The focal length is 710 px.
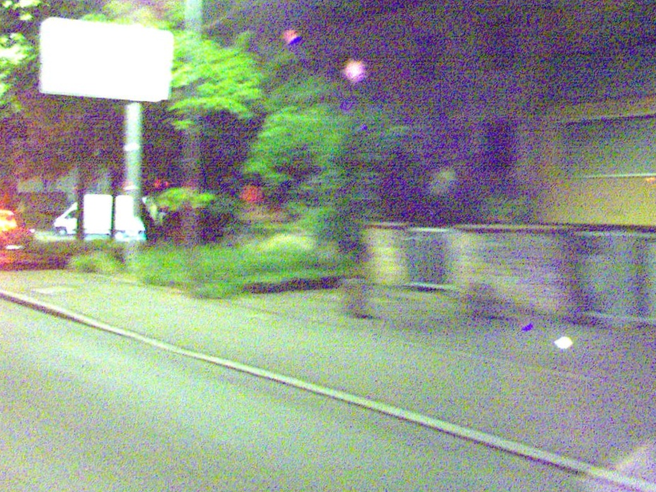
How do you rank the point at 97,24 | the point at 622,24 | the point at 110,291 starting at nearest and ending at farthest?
1. the point at 110,291
2. the point at 97,24
3. the point at 622,24

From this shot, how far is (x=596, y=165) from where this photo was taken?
15.5 meters

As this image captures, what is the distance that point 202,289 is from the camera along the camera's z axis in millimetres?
11017

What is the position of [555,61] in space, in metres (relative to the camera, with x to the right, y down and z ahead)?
(5.31, -4.16, 15.87)

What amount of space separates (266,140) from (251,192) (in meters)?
1.87

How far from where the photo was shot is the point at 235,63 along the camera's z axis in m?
14.2

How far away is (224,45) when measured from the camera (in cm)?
1559

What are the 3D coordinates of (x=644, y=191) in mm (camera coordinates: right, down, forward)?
(6709, -1105, 14435)

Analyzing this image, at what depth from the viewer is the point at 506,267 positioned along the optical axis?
10509 mm

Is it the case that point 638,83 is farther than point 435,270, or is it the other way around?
point 638,83

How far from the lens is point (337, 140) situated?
44.3ft

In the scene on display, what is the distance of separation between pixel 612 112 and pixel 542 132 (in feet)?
5.84

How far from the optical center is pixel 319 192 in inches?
596

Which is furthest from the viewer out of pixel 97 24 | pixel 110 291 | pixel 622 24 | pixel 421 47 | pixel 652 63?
pixel 421 47

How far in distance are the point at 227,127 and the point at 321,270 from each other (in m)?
4.53

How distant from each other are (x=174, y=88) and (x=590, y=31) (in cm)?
981

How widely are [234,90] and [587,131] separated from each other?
794 cm

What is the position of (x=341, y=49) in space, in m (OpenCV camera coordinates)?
(0.44, -6.34, 23.24)

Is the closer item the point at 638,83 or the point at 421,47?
the point at 638,83

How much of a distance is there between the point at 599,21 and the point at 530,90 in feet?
7.76

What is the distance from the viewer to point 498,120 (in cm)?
1862

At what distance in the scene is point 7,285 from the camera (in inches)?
501

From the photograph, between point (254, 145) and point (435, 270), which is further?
point (254, 145)
